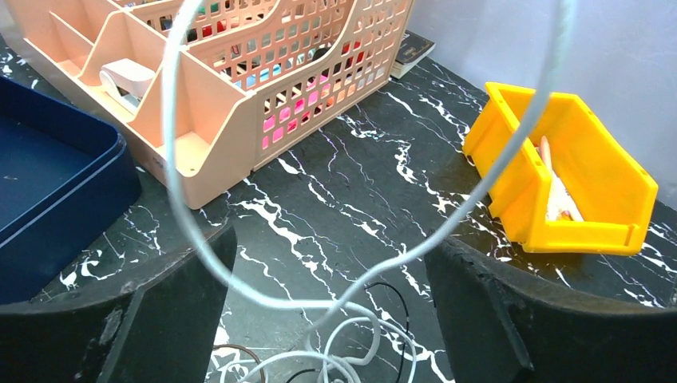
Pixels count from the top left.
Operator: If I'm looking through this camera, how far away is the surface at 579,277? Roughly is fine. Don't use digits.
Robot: three hundred twenty-four millimetres
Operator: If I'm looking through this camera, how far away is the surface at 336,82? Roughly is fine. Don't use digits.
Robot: three hundred seventy-six millimetres
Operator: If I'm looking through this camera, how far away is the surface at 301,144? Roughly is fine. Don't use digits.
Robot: three hundred sixty-eight millimetres
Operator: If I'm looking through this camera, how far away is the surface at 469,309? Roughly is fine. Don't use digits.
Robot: one hundred millimetres
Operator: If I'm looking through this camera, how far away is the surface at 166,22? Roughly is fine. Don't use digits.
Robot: three hundred fifty-one millimetres
